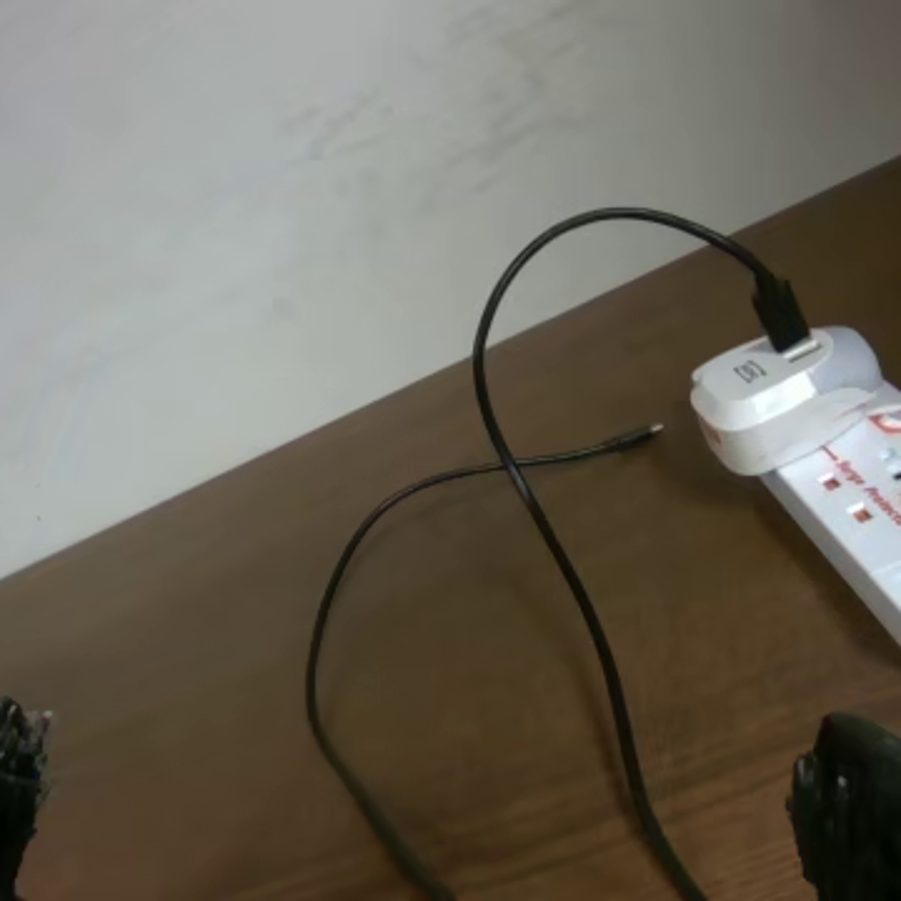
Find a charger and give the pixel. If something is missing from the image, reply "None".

(x=551, y=541)

